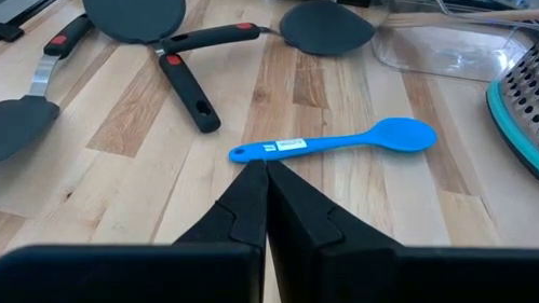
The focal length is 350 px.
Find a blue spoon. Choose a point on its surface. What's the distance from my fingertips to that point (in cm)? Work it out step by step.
Where the fingertips would meet: pixel (267, 175), depth ≈ 10.9 cm
Blue spoon: pixel (406, 135), depth ≈ 33.4 cm
Ahead = object depth - fingertip depth = 33.4 - 10.9 = 22.5 cm
Right of the fingertips ≈ 15.5 cm
Down from the fingertips ≈ 0.1 cm
Total distance = sqrt(ahead^2 + right^2 + down^2) = sqrt(22.5^2 + 15.5^2 + 0.1^2) = 27.3 cm
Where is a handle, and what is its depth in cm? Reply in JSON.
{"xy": [175, 69], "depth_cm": 37.2}
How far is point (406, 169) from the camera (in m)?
0.319
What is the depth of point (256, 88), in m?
0.394
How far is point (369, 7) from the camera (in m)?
0.578
